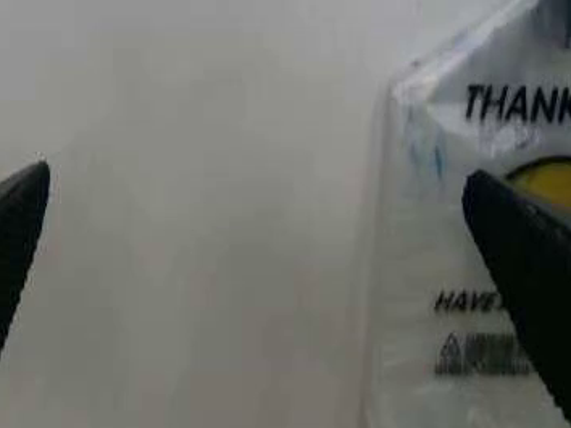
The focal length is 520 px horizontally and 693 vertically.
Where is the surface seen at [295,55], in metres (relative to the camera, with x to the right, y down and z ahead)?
(0.009, -0.113, 0.499)

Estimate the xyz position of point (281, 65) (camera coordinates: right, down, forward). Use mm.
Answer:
(-5, -106, 500)

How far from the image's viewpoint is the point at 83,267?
0.532m

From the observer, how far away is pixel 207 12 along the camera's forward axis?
48.7 cm

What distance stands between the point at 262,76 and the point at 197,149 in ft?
0.272

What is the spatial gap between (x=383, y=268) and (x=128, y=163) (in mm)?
261

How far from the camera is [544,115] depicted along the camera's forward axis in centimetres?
50.7

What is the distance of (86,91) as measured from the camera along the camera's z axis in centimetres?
49.6

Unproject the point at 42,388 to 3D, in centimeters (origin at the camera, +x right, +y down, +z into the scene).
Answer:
(-27.0, 14.7, 55.9)

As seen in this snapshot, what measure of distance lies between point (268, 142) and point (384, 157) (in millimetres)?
111

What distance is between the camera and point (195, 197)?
20.55 inches

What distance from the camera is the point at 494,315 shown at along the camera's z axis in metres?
0.554

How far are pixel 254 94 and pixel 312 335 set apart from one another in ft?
0.642

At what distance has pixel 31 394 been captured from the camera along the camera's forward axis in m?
0.560

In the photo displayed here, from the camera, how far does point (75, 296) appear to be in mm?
538

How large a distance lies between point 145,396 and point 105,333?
69 mm

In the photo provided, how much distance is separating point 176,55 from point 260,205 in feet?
0.453

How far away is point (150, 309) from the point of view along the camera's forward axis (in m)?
0.544
